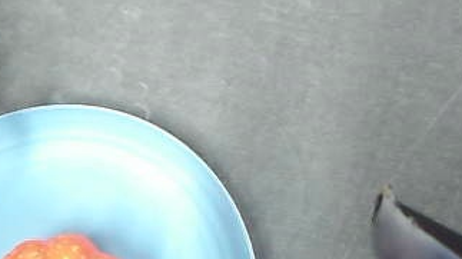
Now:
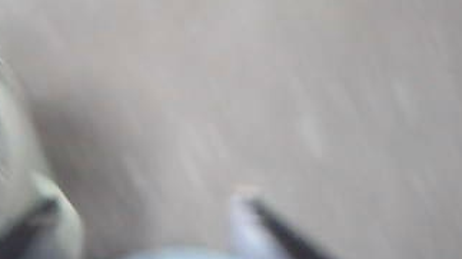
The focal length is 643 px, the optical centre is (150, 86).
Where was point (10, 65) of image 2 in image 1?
out of view
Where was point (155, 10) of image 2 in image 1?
out of view
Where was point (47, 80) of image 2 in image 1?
out of view
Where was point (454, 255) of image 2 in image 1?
[338, 75]
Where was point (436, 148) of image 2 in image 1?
out of view
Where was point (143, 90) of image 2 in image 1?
out of view
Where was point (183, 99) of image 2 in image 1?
out of view
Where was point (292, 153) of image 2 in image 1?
out of view
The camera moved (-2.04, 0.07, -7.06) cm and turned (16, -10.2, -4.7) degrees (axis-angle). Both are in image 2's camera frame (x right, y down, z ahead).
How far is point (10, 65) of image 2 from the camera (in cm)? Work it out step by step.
In image 1: out of view, so can't triangulate
Depth by eye: about 60.2 cm
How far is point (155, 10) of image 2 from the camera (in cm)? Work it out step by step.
In image 1: out of view, so can't triangulate
Depth by eye: about 63.7 cm
